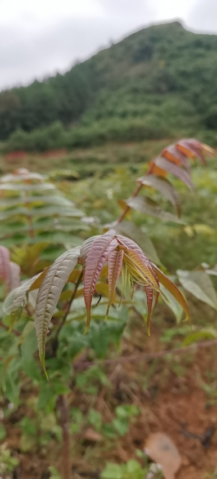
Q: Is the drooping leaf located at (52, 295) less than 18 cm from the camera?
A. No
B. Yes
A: A
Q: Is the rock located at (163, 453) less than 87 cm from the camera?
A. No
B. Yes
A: B
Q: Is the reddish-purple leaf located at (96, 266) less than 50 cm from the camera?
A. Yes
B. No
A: A
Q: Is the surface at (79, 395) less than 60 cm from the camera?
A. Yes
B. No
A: B
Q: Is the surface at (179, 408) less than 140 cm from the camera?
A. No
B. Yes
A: B
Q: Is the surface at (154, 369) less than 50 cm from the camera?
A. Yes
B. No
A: B
